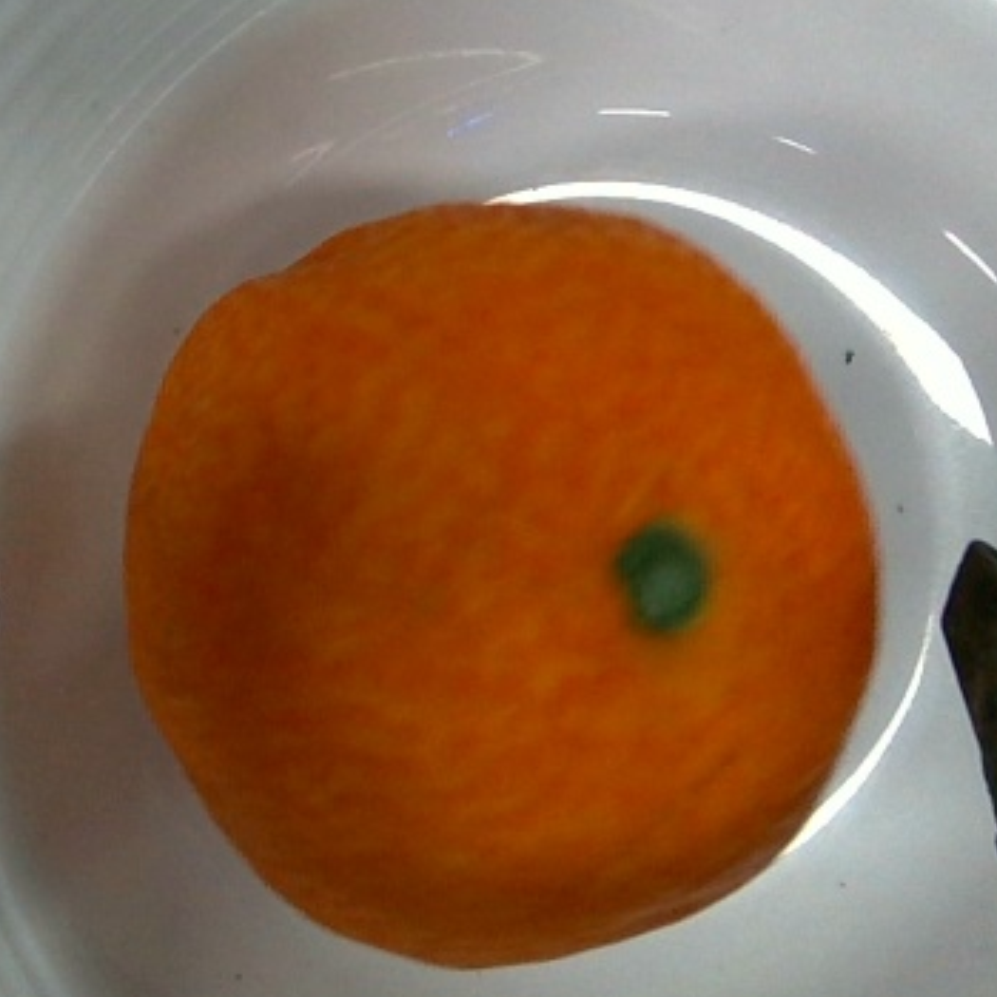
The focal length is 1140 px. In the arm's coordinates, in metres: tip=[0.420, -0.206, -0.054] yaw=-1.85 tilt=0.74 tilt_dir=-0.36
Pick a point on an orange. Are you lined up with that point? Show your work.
Orange: at (497, 579)
Going straight down, the gripper lands at: (470, 579)
Error right in the picture ≈ -0.002 m
Error up in the picture ≈ -0.001 m
Picture right, in the arm's axes = (cos(yaw), sin(yaw)) = (cos(-1.85), sin(-1.85)) = (-0.276, -0.961)
Picture up, in the arm's axes = (-sin(yaw), cos(yaw)) = (0.961, -0.276)
Move = error right * picture right + error up * picture up = -0.002 * (-0.276, -0.961) + (-0.001) * (0.961, -0.276) = (0.000, 0.002) m
Target = tip + move = (0.420, -0.206) + (0.000, 0.002) = (0.420, -0.204) m
Length of the move = sqrt(0.000^2 + 0.002^2) = 0.002 m
Lined up (within 0.02 m)? 0.002 < 0.02, so yes
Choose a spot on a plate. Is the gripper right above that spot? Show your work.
Plate: at (297, 44)
Going straight down, the gripper lands at: (470, 579)
Error right in the picture ≈ -0.017 m
Error up in the picture ≈ 0.062 m
Picture right, in the arm's axes = (cos(yaw), sin(yaw)) = (cos(-1.85), sin(-1.85)) = (-0.276, -0.961)
Picture up, in the arm's axes = (-sin(yaw), cos(yaw)) = (0.961, -0.276)
Move = error right * picture right + error up * picture up = -0.017 * (-0.276, -0.961) + 0.062 * (0.961, -0.276) = (0.064, -0.001) m
Target = tip + move = (0.420, -0.206) + (0.064, -0.001) = (0.484, -0.207) m
Length of the move = sqrt(0.064^2 + (-0.001)^2) = 0.064 m
Lined up (within 0.02 m)? 0.064 >= 0.02, so no
